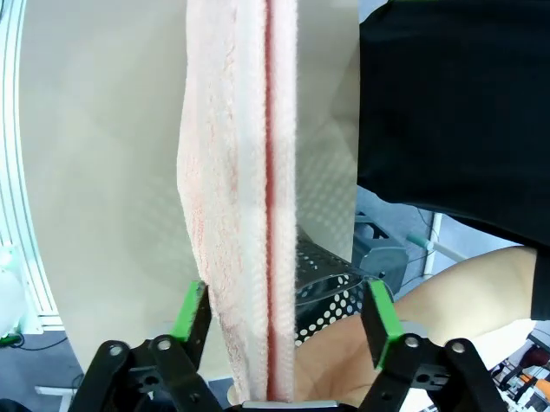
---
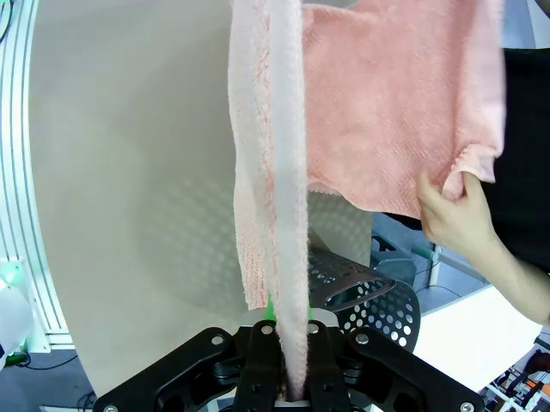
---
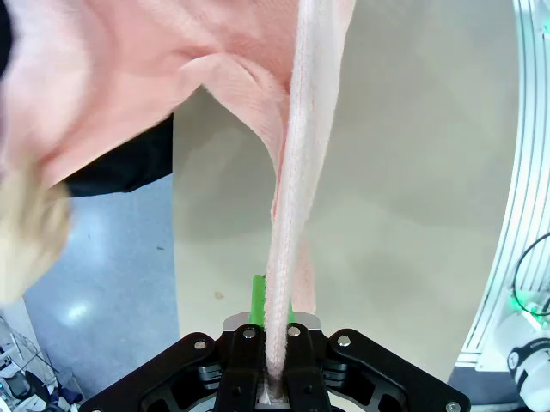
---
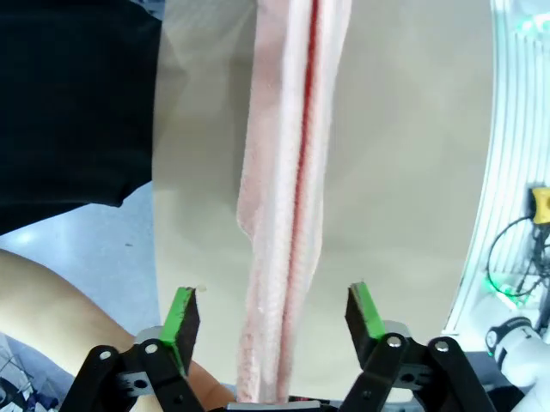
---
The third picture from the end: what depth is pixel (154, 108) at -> ~16.8 in.
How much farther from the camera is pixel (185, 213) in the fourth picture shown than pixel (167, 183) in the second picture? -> 4.0 in.
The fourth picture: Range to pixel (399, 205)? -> ~19.5 in.
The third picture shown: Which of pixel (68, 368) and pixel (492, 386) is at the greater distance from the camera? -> Pixel (68, 368).
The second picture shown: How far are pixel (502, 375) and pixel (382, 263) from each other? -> ~121.0 in.
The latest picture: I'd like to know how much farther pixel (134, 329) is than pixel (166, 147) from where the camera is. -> ~50.0 in.
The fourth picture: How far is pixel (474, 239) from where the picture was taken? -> ~24.5 in.
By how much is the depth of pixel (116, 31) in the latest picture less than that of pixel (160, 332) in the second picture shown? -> 3.9 in.
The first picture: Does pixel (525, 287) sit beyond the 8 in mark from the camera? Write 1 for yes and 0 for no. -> 1
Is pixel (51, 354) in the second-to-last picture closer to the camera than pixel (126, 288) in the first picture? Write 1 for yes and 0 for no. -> 0
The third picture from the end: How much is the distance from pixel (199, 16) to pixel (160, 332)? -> ~21.2 in.
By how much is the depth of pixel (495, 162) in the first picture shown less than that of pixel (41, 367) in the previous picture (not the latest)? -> 87.2 in.
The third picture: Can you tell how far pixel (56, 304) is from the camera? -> ~88.5 in.
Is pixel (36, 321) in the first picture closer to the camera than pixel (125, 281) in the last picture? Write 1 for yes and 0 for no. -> 1
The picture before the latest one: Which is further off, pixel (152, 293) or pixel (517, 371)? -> Pixel (152, 293).
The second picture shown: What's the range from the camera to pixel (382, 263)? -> ~47.7 in.
